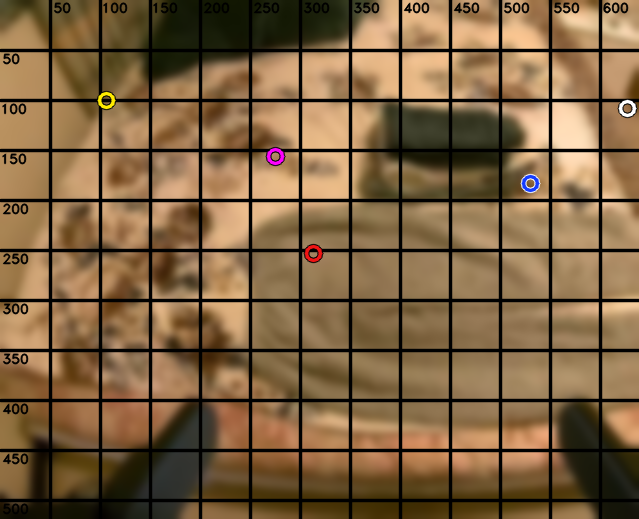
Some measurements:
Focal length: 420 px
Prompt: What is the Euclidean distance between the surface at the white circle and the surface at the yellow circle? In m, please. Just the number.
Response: 2.448

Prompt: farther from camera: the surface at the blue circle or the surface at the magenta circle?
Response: surface at the magenta circle

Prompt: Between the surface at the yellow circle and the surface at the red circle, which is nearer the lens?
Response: surface at the red circle

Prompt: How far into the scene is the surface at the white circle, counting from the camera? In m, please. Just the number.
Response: 1.579

